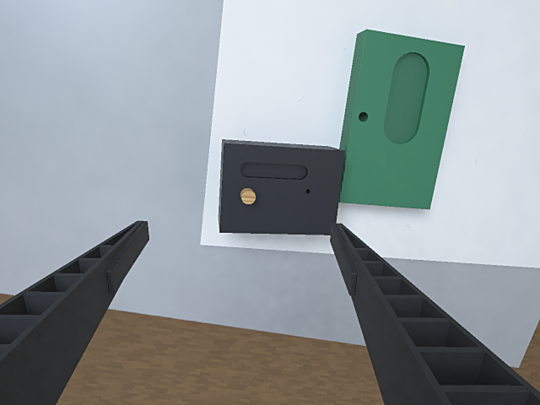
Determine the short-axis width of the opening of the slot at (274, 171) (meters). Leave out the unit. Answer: 0.012
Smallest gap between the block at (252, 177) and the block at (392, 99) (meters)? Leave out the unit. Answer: 0.008
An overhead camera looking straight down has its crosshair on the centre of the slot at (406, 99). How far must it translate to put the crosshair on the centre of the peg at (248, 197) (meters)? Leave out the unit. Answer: 0.164
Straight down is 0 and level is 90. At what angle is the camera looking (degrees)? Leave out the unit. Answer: 16
